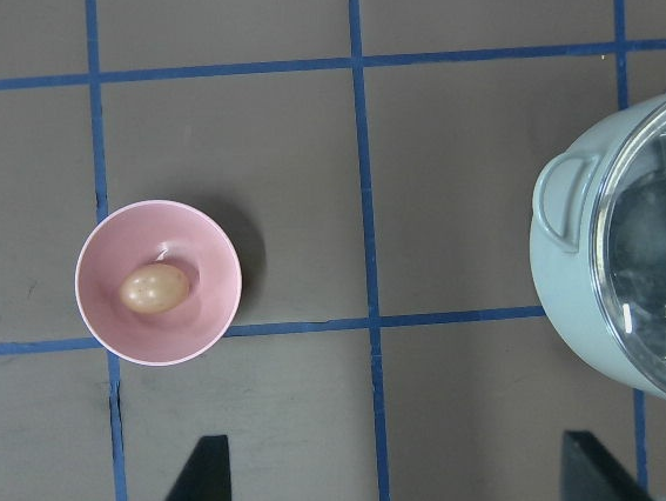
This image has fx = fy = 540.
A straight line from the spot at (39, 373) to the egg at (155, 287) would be 144 millimeters long.
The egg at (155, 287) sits 473 millimeters from the camera.
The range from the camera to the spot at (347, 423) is 497 millimeters.
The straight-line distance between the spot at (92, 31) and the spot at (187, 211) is 201 millimeters.
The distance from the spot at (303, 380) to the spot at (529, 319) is 214 millimeters.
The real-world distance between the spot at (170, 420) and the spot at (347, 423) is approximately 161 millimeters.
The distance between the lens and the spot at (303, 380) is 498 millimeters.
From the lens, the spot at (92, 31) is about 500 millimeters away.
